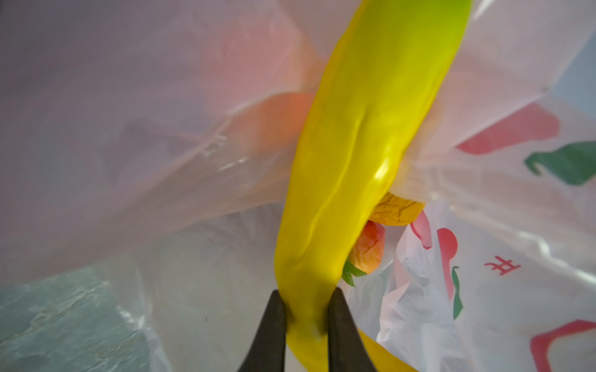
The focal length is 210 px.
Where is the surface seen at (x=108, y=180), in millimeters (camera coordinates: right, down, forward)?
(-96, -1, 104)

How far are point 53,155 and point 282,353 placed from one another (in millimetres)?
121

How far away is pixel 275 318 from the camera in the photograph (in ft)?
0.25

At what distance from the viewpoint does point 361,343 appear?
0.07m

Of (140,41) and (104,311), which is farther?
(104,311)

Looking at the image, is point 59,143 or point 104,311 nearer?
point 59,143

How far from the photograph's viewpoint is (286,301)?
0.08 metres

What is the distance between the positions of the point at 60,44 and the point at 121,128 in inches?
1.29

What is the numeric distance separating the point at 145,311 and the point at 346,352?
140mm

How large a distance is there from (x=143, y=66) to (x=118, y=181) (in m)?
0.06

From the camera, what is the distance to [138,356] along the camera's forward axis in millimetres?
145

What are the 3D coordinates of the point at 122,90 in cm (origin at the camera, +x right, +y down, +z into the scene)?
(-8.2, -4.0, 9.6)

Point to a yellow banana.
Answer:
(354, 145)

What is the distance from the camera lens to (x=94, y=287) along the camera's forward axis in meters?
0.12

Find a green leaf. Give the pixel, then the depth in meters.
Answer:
(351, 271), 0.170 meters

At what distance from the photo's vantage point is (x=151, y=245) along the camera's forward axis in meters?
0.13

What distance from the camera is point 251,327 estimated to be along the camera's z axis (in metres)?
0.20

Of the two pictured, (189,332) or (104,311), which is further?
(189,332)

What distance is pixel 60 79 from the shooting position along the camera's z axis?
8.5cm
